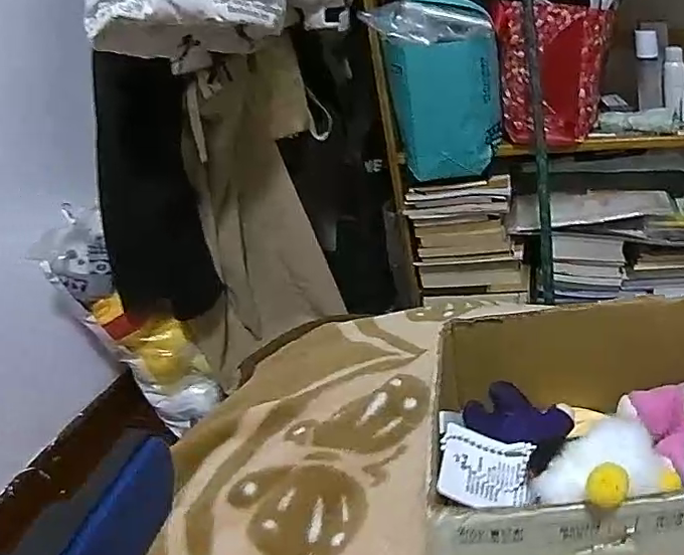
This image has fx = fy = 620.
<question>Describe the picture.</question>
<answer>An open cardboard box of plush toys sits on a brown and beige patterned blanket, with hanging clothes and a shelf of books and bags behind it.</answer>
<question>Hey, which is nearer the camera, the wooden shelf seen at (645, 143) or the dark purple plush seen at (516, 411)? Answer in a sentence.</question>
<answer>The dark purple plush is in front.</answer>
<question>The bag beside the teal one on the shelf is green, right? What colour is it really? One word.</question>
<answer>Red</answer>
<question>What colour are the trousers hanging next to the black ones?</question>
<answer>Beige or tan</answer>
<question>If I'm looking through this camera, how far away is the cardboard box seen at (571, 552)? Answer in a sentence.</question>
<answer>It's about 22.2 cm away.</answer>
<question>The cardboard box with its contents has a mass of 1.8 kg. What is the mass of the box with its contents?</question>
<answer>The box with its contents has a mass of 1.8 kg.</answer>
<question>Quick one: depth of the spot at (314, 542)? Tell me briefly.</question>
<answer>37.3 cm or so.</answer>
<question>Say the depth of the white duck plush seen at (607, 472). Tell me briefly.</question>
<answer>Maybe 19.8 cm.</answer>
